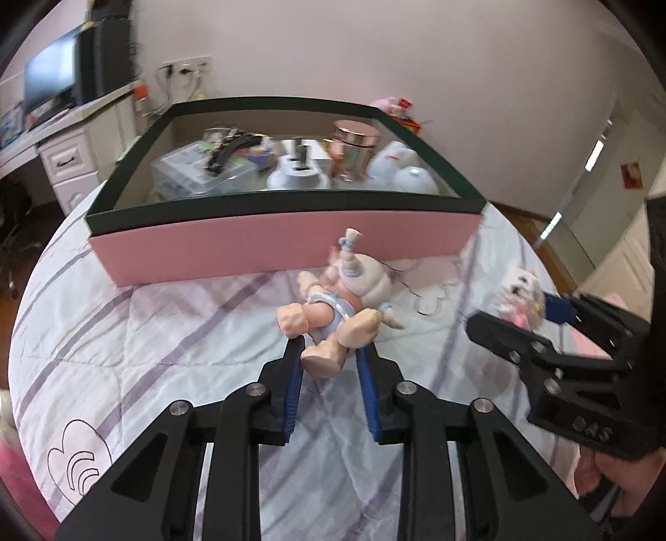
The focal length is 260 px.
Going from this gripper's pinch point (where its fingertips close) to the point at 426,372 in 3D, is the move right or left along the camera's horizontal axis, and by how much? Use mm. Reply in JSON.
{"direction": "right", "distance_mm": 59}

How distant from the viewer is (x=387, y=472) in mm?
95

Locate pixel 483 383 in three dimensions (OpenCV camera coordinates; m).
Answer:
(0.102, 0.072, 0.134)

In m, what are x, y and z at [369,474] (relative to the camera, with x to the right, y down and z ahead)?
(0.021, 0.096, 0.094)

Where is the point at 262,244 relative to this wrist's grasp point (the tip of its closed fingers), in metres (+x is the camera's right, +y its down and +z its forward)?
(-0.036, -0.052, 0.011)

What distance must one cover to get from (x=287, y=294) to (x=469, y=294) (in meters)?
0.14

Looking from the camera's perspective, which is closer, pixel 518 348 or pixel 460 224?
pixel 518 348

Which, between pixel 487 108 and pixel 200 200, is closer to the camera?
pixel 200 200

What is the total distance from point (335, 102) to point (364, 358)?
12.74 inches

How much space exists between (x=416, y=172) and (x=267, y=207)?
135 millimetres

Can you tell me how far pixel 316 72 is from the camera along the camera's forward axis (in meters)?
0.97

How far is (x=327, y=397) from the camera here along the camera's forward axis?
0.389 ft

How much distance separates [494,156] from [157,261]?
2133 millimetres

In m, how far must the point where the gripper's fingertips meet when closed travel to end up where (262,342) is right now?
0.03

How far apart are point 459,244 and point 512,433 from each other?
6.80 inches

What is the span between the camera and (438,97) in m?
1.14

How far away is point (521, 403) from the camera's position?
0.405 feet

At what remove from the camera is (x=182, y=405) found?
6.3cm

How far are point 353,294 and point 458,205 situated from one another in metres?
0.11

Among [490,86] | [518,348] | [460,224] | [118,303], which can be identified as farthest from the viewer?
[490,86]

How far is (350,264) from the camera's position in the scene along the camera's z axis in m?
0.12

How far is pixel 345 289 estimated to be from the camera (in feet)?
0.37

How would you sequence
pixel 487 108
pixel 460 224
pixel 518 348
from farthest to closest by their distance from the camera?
pixel 487 108
pixel 460 224
pixel 518 348

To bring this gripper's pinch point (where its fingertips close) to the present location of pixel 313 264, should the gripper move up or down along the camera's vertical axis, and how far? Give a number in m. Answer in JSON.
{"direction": "up", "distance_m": 0.041}

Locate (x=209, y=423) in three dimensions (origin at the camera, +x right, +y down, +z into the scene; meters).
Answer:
(-0.036, 0.046, 0.063)

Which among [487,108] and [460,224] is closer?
[460,224]

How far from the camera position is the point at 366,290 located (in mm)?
114
